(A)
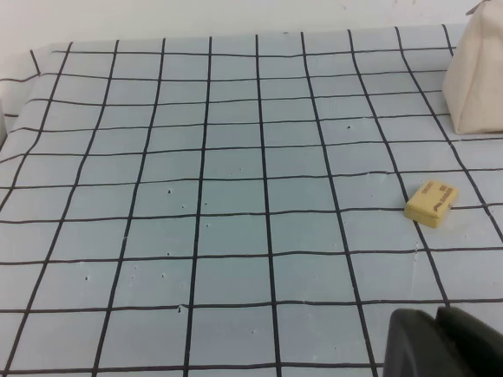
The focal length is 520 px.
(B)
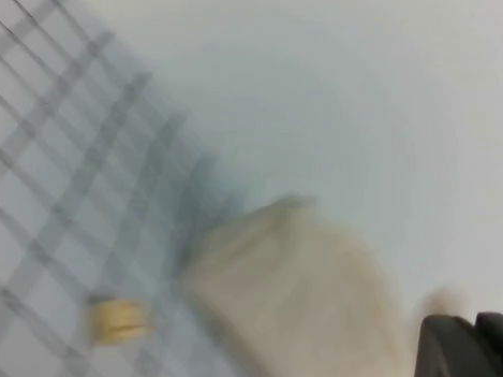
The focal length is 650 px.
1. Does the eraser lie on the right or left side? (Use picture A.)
right
